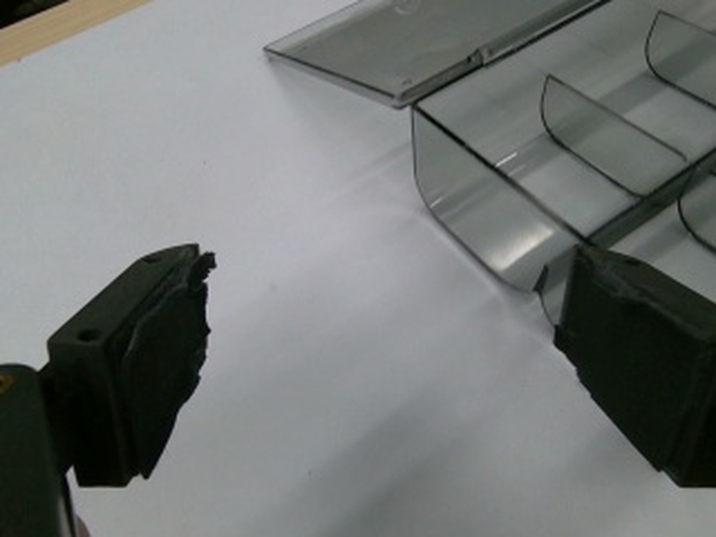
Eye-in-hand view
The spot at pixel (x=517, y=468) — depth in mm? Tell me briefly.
Maybe 132 millimetres.

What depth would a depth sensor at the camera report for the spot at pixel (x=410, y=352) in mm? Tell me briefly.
About 154 millimetres from the camera.

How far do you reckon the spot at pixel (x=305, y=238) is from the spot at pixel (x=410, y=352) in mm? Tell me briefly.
That's roughly 60 millimetres.

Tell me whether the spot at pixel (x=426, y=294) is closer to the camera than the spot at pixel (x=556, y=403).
no

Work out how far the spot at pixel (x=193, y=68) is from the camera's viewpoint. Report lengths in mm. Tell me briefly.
That's 250 millimetres.

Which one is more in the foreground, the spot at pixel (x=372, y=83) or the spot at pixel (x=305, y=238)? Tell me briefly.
Pretty sure it's the spot at pixel (x=305, y=238).

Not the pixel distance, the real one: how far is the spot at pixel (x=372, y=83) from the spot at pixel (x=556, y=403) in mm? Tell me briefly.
~159 millimetres

